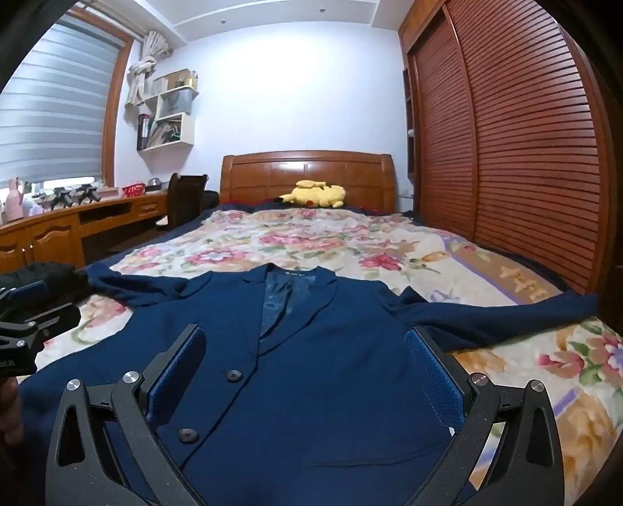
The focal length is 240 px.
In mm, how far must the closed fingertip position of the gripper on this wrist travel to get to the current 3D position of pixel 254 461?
133

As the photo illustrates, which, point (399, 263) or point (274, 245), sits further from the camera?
point (274, 245)

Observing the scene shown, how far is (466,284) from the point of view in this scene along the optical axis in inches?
18.70

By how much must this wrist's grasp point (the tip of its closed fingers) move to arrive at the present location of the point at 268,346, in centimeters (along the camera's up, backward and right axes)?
(-8.7, -18.4, -5.1)

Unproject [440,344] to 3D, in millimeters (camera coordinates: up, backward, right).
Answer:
(-118, -275, 186)

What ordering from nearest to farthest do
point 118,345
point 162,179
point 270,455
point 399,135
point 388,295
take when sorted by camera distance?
point 270,455, point 118,345, point 388,295, point 399,135, point 162,179

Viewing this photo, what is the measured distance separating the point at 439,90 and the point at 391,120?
80.2 centimetres

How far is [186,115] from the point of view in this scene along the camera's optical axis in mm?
1721

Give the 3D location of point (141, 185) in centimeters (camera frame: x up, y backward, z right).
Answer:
(61.4, -161.0, -137.0)

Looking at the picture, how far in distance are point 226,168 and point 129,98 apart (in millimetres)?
1211

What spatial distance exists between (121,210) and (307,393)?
5.664ft

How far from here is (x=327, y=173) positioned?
1878mm

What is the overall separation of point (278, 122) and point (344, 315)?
78.28 inches

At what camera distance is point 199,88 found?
177.0 cm

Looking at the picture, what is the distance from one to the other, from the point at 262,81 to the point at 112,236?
1.82 m

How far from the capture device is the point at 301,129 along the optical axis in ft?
6.16

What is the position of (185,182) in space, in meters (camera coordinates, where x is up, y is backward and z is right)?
(0.479, -1.333, -0.753)

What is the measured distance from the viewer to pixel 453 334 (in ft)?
0.93

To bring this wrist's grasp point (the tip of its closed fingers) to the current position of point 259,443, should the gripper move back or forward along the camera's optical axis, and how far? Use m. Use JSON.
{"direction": "forward", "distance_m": 0.028}

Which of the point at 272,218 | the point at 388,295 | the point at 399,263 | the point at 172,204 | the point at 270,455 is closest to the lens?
the point at 270,455

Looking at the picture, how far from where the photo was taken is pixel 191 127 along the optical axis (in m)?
1.84

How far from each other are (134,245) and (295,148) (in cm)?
148.8

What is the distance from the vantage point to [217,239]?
1022 millimetres

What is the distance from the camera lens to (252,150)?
1.95 metres

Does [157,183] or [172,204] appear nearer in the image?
[172,204]

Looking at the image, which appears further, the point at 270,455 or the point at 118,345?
the point at 118,345

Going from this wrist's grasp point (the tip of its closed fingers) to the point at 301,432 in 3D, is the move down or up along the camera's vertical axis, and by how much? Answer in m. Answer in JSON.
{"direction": "down", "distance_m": 0.119}
